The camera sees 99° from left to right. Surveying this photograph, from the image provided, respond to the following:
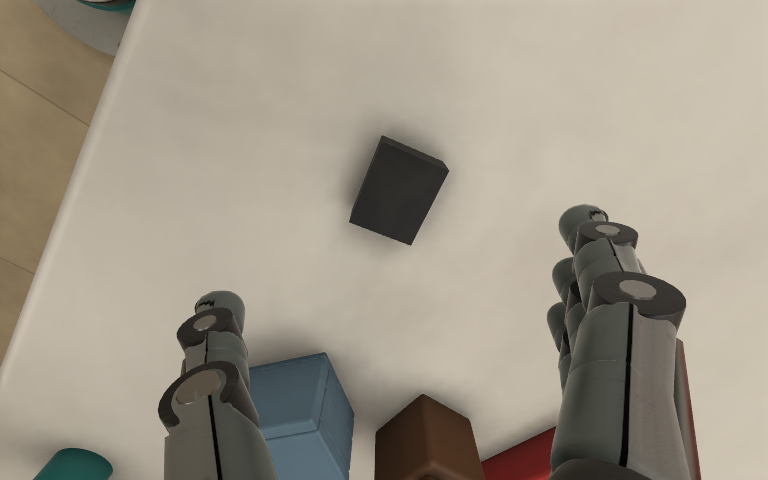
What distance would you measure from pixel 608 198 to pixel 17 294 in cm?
170.5

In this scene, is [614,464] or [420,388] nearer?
[614,464]

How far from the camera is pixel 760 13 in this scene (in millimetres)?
166

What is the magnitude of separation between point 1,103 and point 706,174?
1.418m

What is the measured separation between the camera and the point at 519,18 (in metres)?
0.167

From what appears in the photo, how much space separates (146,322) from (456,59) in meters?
0.284

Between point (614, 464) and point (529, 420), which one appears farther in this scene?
point (529, 420)

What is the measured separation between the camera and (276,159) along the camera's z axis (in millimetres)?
199

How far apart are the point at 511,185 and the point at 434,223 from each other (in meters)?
0.053

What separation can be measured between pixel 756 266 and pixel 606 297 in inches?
10.91

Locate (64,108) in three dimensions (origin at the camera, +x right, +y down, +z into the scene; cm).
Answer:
(-85.0, -35.0, 87.5)

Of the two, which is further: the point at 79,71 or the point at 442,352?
the point at 79,71

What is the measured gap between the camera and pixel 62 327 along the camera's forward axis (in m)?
0.256

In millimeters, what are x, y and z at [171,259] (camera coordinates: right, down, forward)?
(-148, 14, 229)

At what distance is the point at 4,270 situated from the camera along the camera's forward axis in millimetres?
1097

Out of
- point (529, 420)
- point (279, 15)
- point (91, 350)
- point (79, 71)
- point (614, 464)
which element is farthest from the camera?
point (79, 71)

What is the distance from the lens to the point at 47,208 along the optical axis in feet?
3.280

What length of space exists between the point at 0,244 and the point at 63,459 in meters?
1.200

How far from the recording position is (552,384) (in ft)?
0.932

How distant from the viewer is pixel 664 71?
0.583 feet

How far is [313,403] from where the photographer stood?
0.224m

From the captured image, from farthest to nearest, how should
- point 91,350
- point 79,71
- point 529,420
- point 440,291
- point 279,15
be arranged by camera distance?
point 79,71 > point 529,420 > point 91,350 > point 440,291 > point 279,15

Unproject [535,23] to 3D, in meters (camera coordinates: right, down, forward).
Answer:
(0.077, -0.111, 0.168)
